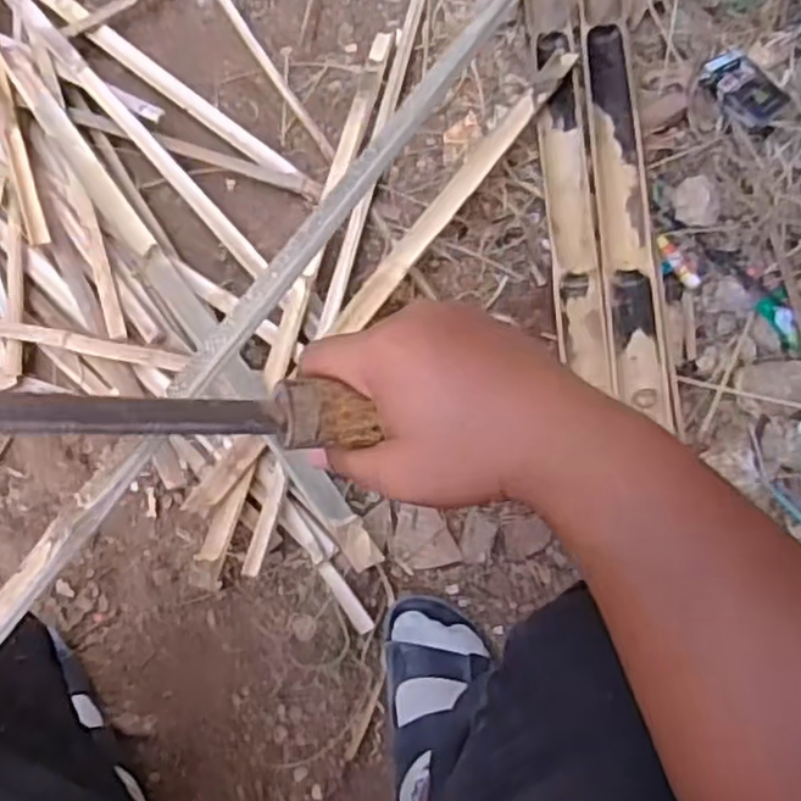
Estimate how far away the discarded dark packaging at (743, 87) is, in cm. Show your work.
Endpoints: (711, 60), (775, 123)
True size ≈ 11.1 cm
Apparent size = √((775 − 711)² + (123 − 60)²) = 90 px
Focal length ≈ 830 px
Distance = focal length × true size ÷ apparent size = 830 × 11.1 ÷ 90 = 102.4 cm
